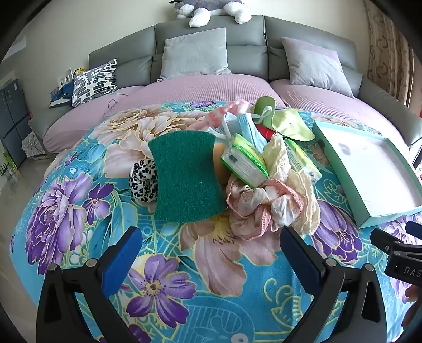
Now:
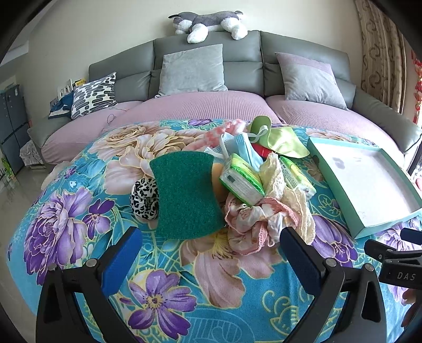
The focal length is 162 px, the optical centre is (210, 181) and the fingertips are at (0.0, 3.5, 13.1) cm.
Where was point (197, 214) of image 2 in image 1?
[197, 196]
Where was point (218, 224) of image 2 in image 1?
[219, 207]
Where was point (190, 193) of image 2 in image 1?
[190, 173]
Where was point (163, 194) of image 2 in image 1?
[162, 175]
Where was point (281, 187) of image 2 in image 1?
[285, 169]
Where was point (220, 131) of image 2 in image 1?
[223, 111]
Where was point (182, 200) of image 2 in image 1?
[182, 181]
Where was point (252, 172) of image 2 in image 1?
[256, 153]
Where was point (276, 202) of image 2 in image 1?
[280, 184]
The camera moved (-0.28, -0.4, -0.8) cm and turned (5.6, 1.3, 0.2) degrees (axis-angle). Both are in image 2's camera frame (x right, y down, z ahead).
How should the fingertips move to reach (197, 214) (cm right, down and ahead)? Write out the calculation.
Match in image 1: (197, 196)
Lens distortion: small
Corrected for the turn = (197, 196) rotated by (-5.6, -1.3, -0.2) degrees = (193, 212)
Disparity in x = 193 - 197 = -4 px, too small to triangulate
Depth ≈ 16.5 cm
Right of the camera = (x - centre x) × depth / focal length = (197 - 210) × 16.5 / 162 = -1.3 cm
Down from the camera = (y - centre y) × depth / focal length = (214 - 181) × 16.5 / 162 = 3.4 cm
From the fingertips = (right, down, depth) - fingertips = (-1.3, 3.4, 16.5) - (0.0, 3.5, 13.1) = (-1.3, -0.1, 3.4) cm
Between the fingers? no
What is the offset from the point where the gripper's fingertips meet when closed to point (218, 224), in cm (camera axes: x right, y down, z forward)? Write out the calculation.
Match in image 1: (219, 207)
Lens distortion: small
Corrected for the turn = (219, 207) rotated by (-5.6, -1.3, -0.2) degrees = (216, 223)
Disparity in x = 216 - 218 = -2 px, too small to triangulate
Depth ≈ 16.7 cm
Right of the camera ≈ 0.9 cm
Down from the camera ≈ 4.6 cm
From the fingertips = (right, down, depth) - fingertips = (0.9, 4.6, 16.7) - (0.0, 3.5, 13.1) = (0.9, 1.1, 3.6) cm
Between the fingers? no
